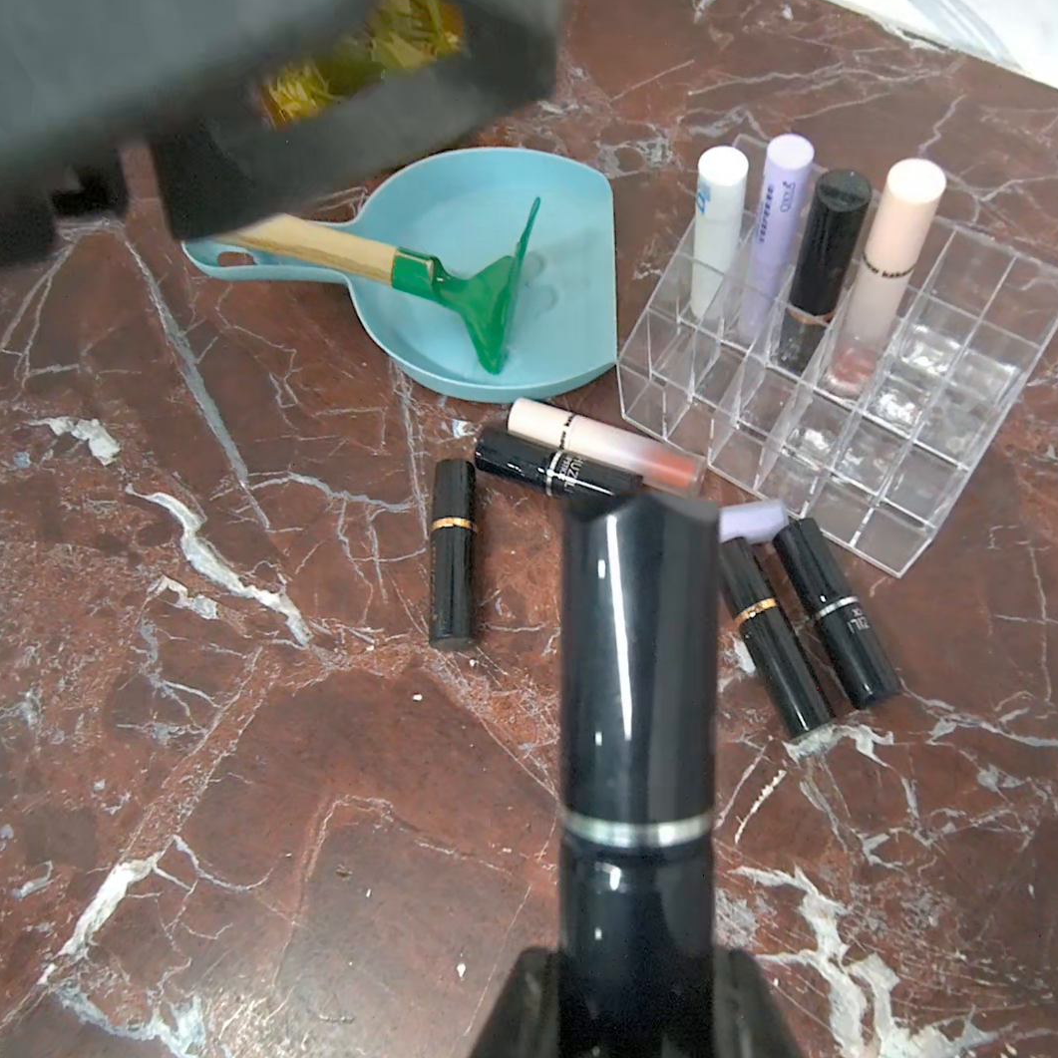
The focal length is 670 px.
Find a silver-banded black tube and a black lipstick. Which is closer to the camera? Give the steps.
Silver-banded black tube: pixel (642, 543), depth: about 7.8 cm
Black lipstick: pixel (835, 609), depth: about 26.5 cm
Compare the depths: 7.8 < 26.5
Closer to the camera: silver-banded black tube
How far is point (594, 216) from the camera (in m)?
0.366
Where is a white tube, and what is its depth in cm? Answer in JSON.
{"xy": [722, 166], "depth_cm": 25.5}
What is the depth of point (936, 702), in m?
0.270
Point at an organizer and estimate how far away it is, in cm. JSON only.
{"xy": [868, 460], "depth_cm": 30.0}
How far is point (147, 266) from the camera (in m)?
0.375
